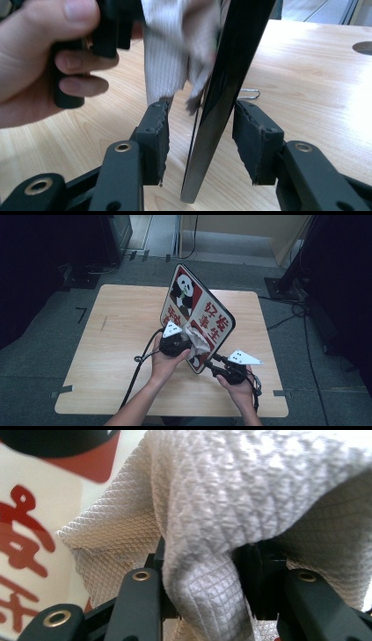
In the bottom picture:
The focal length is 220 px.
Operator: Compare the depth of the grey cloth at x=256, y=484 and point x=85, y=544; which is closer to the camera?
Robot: It's the grey cloth at x=256, y=484.
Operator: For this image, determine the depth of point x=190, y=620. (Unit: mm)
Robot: It's roughly 67 millimetres from the lens.
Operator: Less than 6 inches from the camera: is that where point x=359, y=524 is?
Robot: yes
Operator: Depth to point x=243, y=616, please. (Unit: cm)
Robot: Looks like 7.0 centimetres.
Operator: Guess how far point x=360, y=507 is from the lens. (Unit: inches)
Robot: Close to 2.4 inches.
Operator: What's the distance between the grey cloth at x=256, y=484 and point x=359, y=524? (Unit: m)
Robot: Best guess: 0.036 metres.
